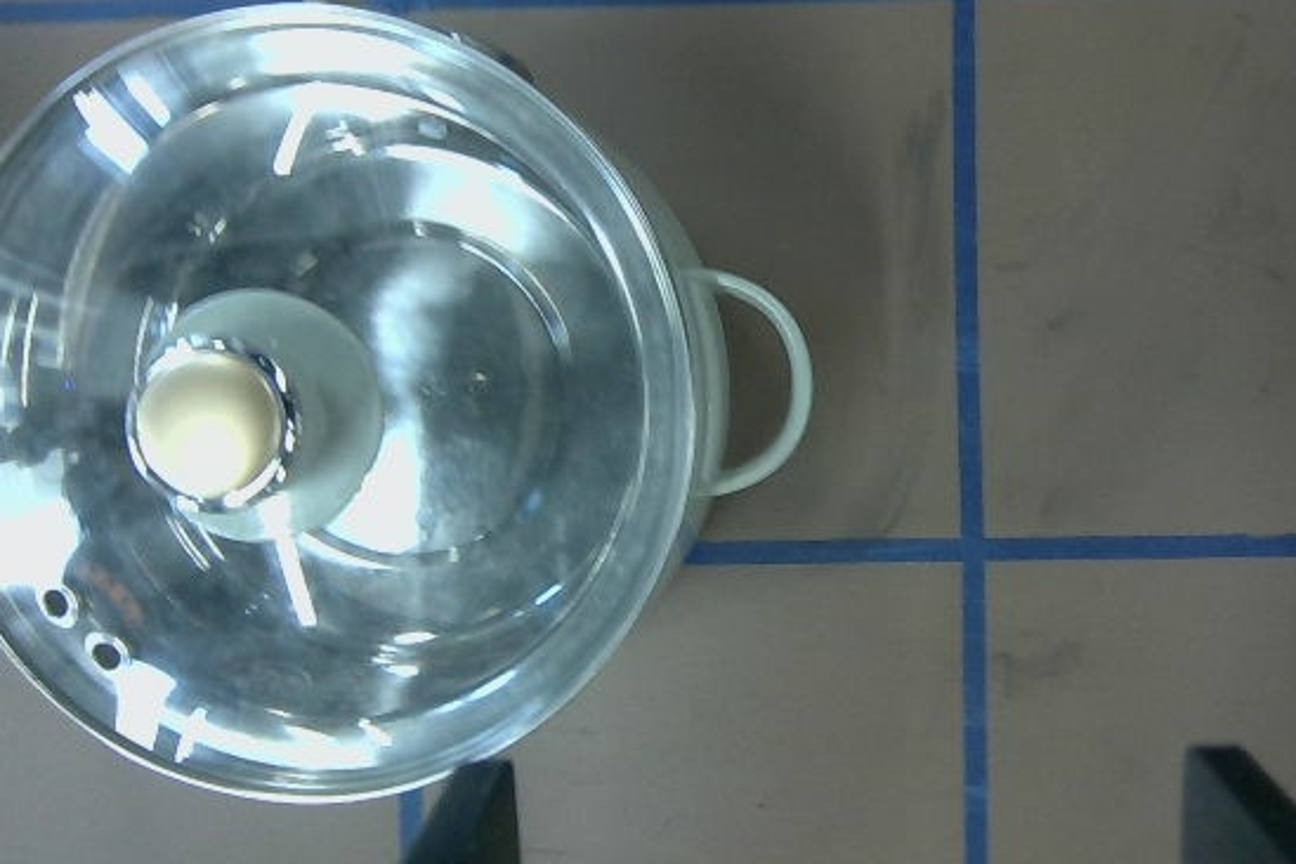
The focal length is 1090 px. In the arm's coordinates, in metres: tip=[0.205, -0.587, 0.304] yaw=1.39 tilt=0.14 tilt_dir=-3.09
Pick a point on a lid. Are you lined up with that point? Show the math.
Lid: at (348, 426)
Spot straight below the gripper: (817, 542)
Error right in the image ≈ -0.128 m
Error up in the image ≈ 0.053 m
Image right, in the arm's axes = (cos(yaw), sin(yaw)) = (cos(1.39), sin(1.39)) = (0.180, 0.984)
Image up, in the arm's axes = (-sin(yaw), cos(yaw)) = (-0.984, 0.180)
Move = error right × image right + error up × image up = -0.128 × (0.180, 0.984) + 0.053 × (-0.984, 0.180) = (-0.075, -0.116) m
Goal = tip + move = (0.205, -0.587) + (-0.075, -0.116) = (0.130, -0.703) m
Length of the move = √((-0.075)² + (-0.116)²) = 0.138 m
Lined up (within 0.02 m)? 0.138 ≥ 0.02, so no
